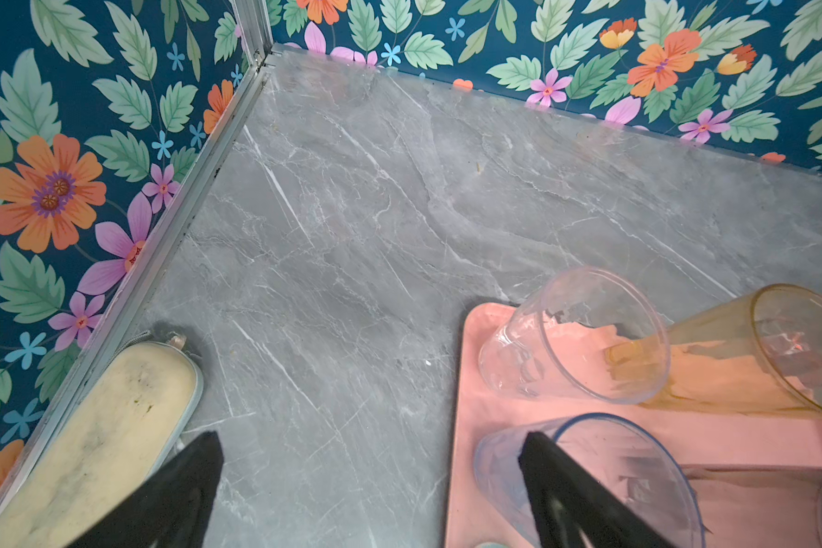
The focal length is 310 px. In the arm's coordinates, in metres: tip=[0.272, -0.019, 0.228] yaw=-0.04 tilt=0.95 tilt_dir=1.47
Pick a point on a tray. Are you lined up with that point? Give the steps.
Tray: pixel (721, 440)
Where the gripper would land, going straight down: (358, 444)
Gap right in the image ≈ 0.362 m
Gap up in the image ≈ 0.001 m
Image right, in the arm's axes = (cos(yaw), sin(yaw)) = (cos(-0.04), sin(-0.04)) = (0.999, -0.040)
Image up, in the arm's axes = (-sin(yaw), cos(yaw)) = (0.040, 0.999)
Move = gap right × image right + gap up × image up = 0.362 × (0.999, -0.040) + 0.001 × (0.040, 0.999) = (0.362, -0.013) m
New position = tip + move = (0.272, -0.019) + (0.362, -0.013) = (0.634, -0.032) m
Length of the move = √(0.362² + (-0.013)²) = 0.362 m
Lined up (within 0.02 m)? 0.362 ≥ 0.02, so no
